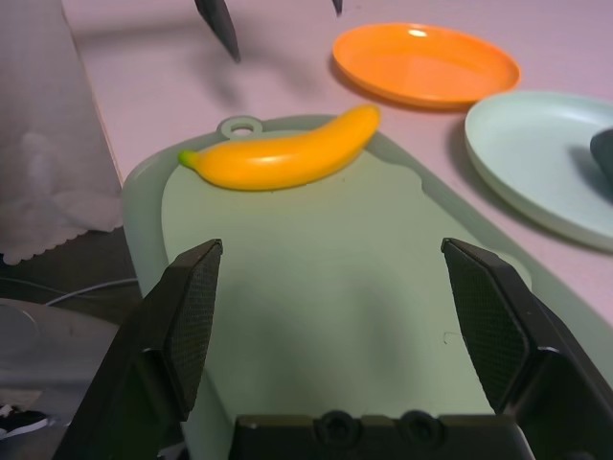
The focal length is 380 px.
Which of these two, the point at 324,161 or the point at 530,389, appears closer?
the point at 530,389

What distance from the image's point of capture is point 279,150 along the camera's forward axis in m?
0.257

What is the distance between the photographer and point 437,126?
1.115 ft

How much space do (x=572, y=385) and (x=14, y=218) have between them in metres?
1.290

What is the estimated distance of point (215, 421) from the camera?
160 millimetres

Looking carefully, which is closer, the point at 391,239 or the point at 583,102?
the point at 391,239

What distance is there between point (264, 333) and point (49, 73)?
3.181 ft

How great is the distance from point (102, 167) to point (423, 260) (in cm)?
110.3

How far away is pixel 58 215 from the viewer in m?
1.111

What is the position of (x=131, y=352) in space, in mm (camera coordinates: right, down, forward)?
(-35, 26, 77)

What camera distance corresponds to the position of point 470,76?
1.325ft

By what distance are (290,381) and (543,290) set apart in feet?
0.506

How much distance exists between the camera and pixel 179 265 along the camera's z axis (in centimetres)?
10.4

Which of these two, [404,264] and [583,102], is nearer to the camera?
[404,264]

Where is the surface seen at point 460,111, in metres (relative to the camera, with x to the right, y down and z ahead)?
(0.151, -0.111, 0.357)

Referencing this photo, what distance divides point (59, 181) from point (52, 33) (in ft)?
1.296

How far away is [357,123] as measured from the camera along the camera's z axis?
0.289 metres

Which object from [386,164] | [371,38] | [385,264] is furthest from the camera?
[371,38]

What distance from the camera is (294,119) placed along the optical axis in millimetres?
336

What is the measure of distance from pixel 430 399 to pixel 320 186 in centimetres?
15.5

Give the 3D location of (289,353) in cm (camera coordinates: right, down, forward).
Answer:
(-0.6, 6.1, 18.5)

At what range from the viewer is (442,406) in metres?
0.168

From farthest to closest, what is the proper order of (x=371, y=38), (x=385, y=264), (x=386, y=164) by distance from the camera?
(x=371, y=38) → (x=386, y=164) → (x=385, y=264)
